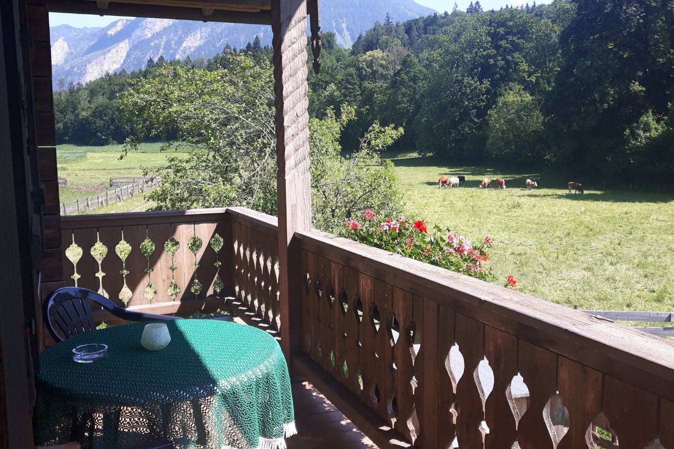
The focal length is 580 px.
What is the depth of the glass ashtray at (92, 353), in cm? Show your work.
Edges: (72, 354), (107, 351)
Physical size ≈ 10.8 cm
Apparent size = √((107 − 72)² + (354 − 351)²) = 35 px
Depth = focal length × physical size ÷ apparent size = 580 × 10.8 ÷ 35 = 179.0 cm
